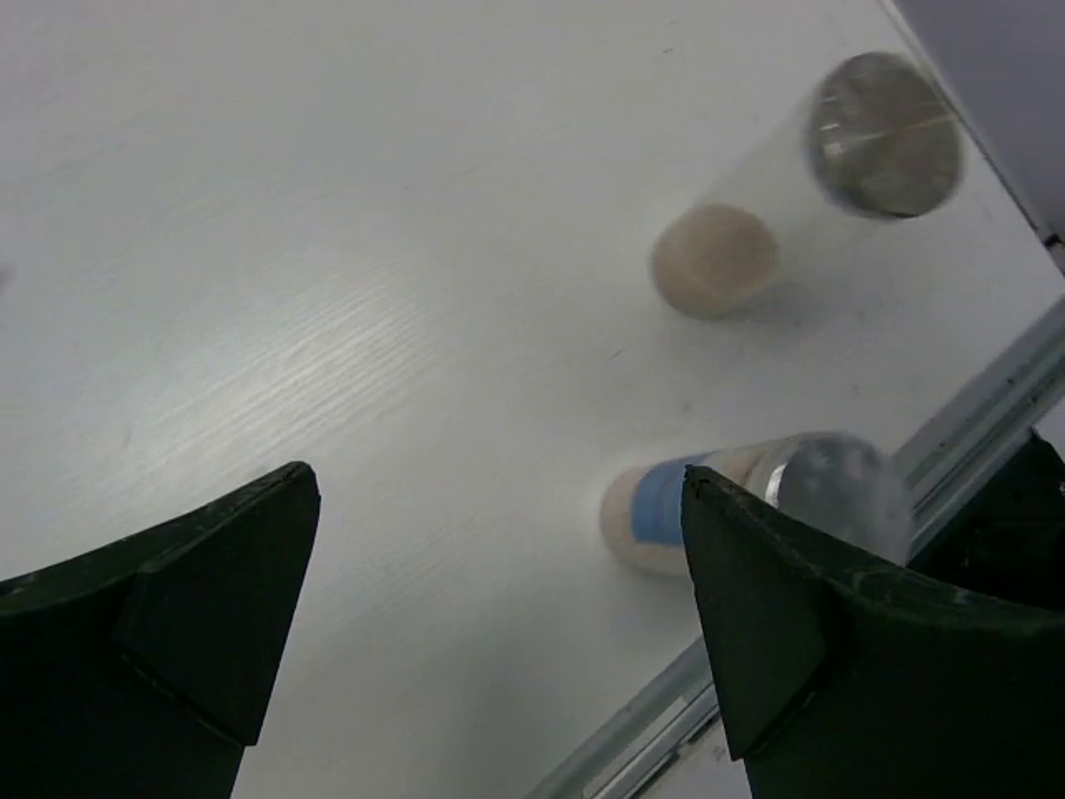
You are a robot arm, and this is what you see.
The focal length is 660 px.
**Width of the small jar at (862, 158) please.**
roughly 0.060 m

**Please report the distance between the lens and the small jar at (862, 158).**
About 0.248 m from the camera.

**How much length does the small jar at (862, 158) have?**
0.157 m, roughly.

